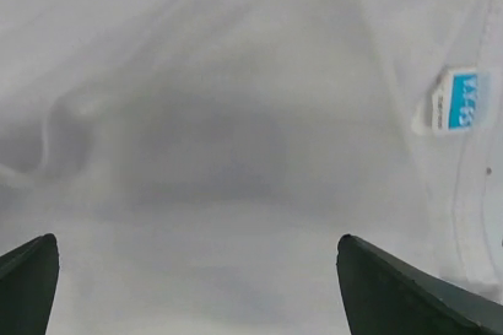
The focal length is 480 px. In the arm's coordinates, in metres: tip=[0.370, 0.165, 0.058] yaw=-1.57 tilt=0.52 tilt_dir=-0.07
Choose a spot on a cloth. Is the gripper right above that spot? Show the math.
Cloth: at (198, 118)
Where the gripper would land: (193, 194)
Gap right in the picture: about 0.002 m
Gap up in the picture: about 0.031 m
Picture right, in the arm's axes = (cos(yaw), sin(yaw)) = (cos(-1.57), sin(-1.57)) = (0.001, -1.000)
Picture up, in the arm's axes = (-sin(yaw), cos(yaw)) = (1.000, 0.001)
Move = gap right * picture right + gap up * picture up = 0.002 * (0.001, -1.000) + 0.031 * (1.000, 0.001) = (0.031, -0.002) m
Target = tip + move = (0.370, 0.165) + (0.031, -0.002) = (0.401, 0.163) m
Length of the move = sqrt(0.031^2 + (-0.002)^2) = 0.031 m
Lined up (within 0.02 m)? 0.031 >= 0.02, so no
